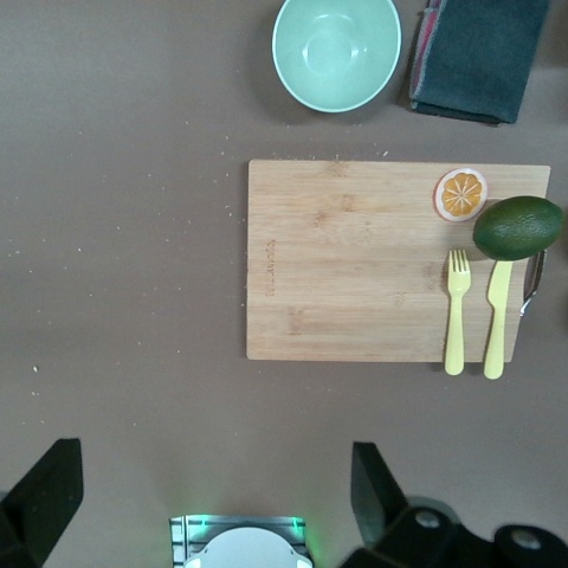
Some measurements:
From the end effector fingertips to the green bowl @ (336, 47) it is 43.3 cm.
Taken left-right from the claw, the yellow plastic fork is located 25.0 cm right.
Before approaching the orange slice, the arm must first move 24.1 cm right and 11.6 cm up.
For the jaws to reach the cutting board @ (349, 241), they need to travel 12.5 cm right, 6.8 cm up and 36.3 cm forward.
